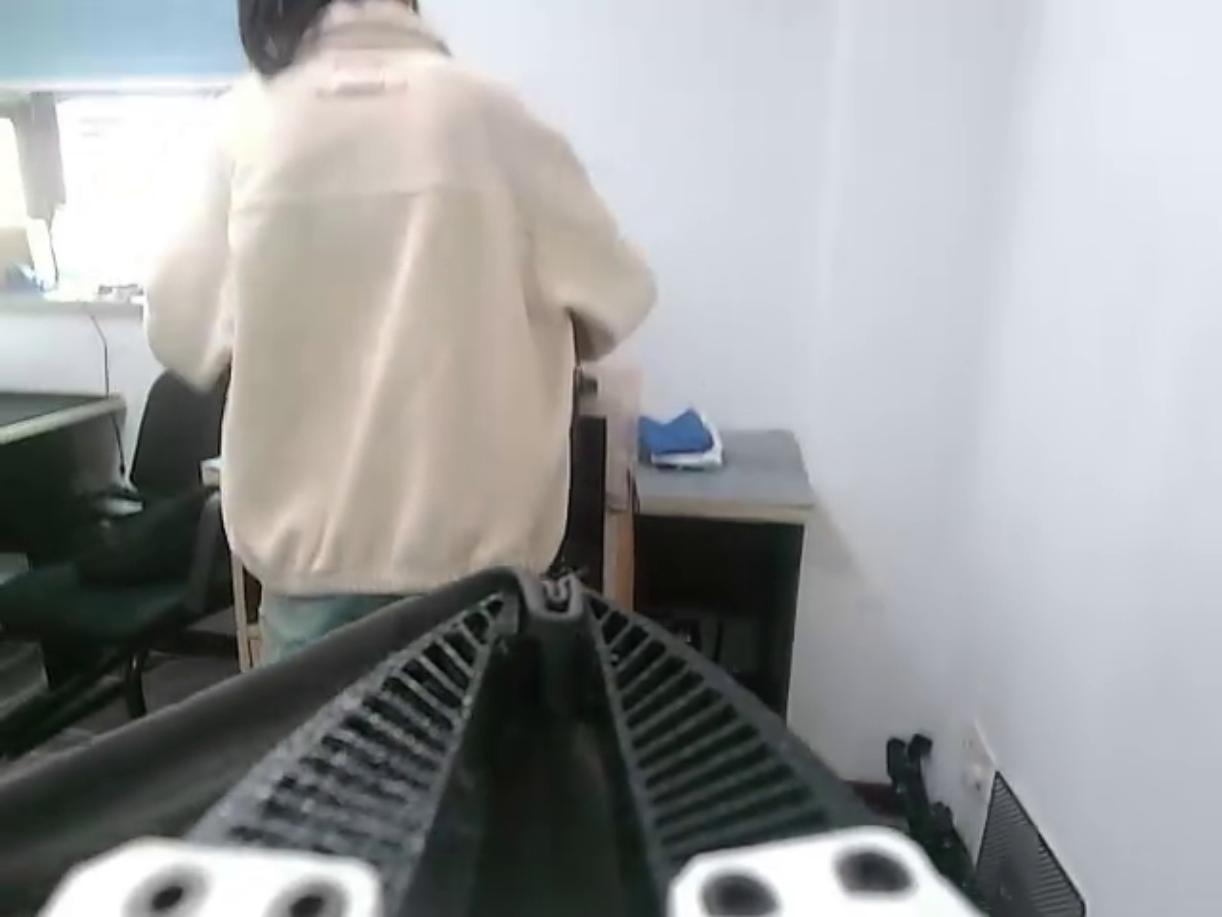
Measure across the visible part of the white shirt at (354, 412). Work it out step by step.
True span: about 60.6 cm
Opposite edges: (285, 592), (483, 81)
Span in the image = sqrt((483 - 285)^2 + (592 - 81)^2) = 548 px
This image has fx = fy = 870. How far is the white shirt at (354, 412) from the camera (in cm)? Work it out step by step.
Depth = focal length * true span / span in the image = 870 * 60.6 / 548 = 96.2 cm
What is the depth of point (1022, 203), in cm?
143.0
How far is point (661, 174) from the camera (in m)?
1.660
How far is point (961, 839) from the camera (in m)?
1.530
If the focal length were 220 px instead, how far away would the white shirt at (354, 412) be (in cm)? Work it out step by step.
Depth = focal length * true span / span in the image = 220 * 60.6 / 548 = 24.3 cm
